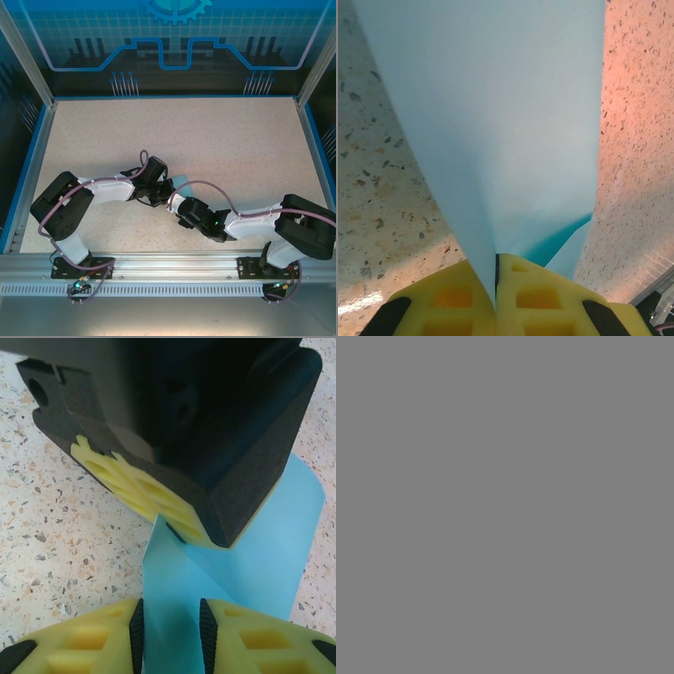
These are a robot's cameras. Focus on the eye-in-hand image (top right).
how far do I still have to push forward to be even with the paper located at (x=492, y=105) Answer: Moving straight along its axis, the tool tip reaches the level of the paper located at (x=492, y=105) after 2.8 centimetres.
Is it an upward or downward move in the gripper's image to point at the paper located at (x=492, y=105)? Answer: To point right at the paper located at (x=492, y=105), the image-frame shift for the gripper is up.
